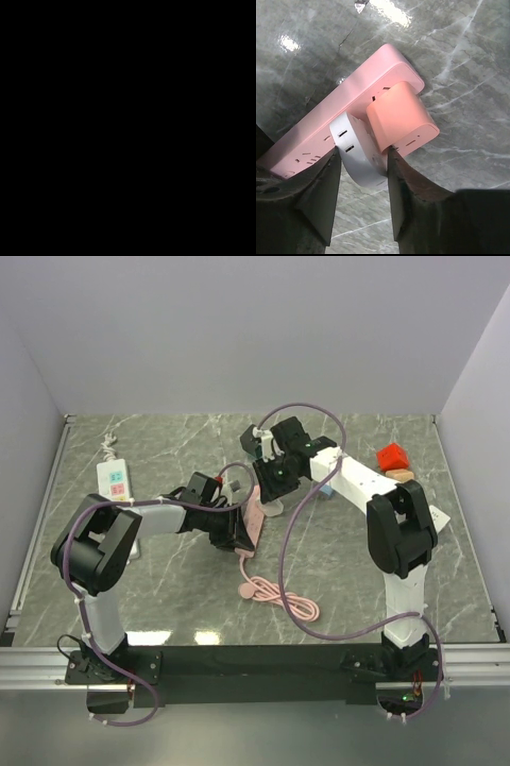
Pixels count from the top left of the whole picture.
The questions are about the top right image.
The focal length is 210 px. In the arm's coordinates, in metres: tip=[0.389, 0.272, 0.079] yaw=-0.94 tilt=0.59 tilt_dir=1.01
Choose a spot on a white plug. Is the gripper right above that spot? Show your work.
White plug: pixel (357, 159)
Going straight down, the gripper lands at: (363, 151)
Error right in the picture ~ 0.000 m
Error up in the picture ~ 0.002 m
Picture right, in the arm's axes = (cos(yaw), sin(yaw)) = (cos(-0.94), sin(-0.94)) = (0.590, -0.808)
Picture up, in the arm's axes = (-sin(yaw), cos(yaw)) = (0.808, 0.590)
Move = error right * picture right + error up * picture up = 0.000 * (0.590, -0.808) + 0.002 * (0.808, 0.590) = (0.002, 0.001) m
New position = tip + move = (0.389, 0.272) + (0.002, 0.001) = (0.391, 0.273) m
Distance to move = sqrt(0.002**2 + 0.001**2) = 0.002 m
Lined up (within 0.02 m)? 0.002 < 0.02, so yes
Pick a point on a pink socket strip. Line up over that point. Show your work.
Pink socket strip: pixel (311, 140)
Going straight down, the gripper lands at: (363, 151)
Error right in the picture ~ -0.053 m
Error up in the picture ~ -0.005 m (measured parallel to the ground, though from here the point appears above the landing spot)
Picture right, in the arm's axes = (cos(yaw), sin(yaw)) = (cos(-0.94), sin(-0.94)) = (0.590, -0.808)
Picture up, in the arm's axes = (-sin(yaw), cos(yaw)) = (0.808, 0.590)
Move = error right * picture right + error up * picture up = -0.053 * (0.590, -0.808) + (-0.005) * (0.808, 0.590) = (-0.035, 0.040) m
New position = tip + move = (0.389, 0.272) + (-0.035, 0.040) = (0.354, 0.312) m
Distance to move = sqrt((-0.035)**2 + 0.040**2) = 0.053 m
Lined up already (within 0.02 m)? 0.053 >= 0.02, so no
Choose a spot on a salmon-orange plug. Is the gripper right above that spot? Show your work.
Salmon-orange plug: pixel (401, 122)
Going straight down, the gripper lands at: (363, 151)
Error right in the picture ~ 0.024 m
Error up in the picture ~ 0.020 m
Picture right, in the arm's axes = (cos(yaw), sin(yaw)) = (cos(-0.94), sin(-0.94)) = (0.590, -0.808)
Picture up, in the arm's axes = (-sin(yaw), cos(yaw)) = (0.808, 0.590)
Move = error right * picture right + error up * picture up = 0.024 * (0.590, -0.808) + 0.020 * (0.808, 0.590) = (0.030, -0.008) m
New position = tip + move = (0.389, 0.272) + (0.030, -0.008) = (0.419, 0.264) m
Distance to move = sqrt(0.030**2 + (-0.008)**2) = 0.031 m
Lined up (within 0.02 m)? 0.031 >= 0.02, so no
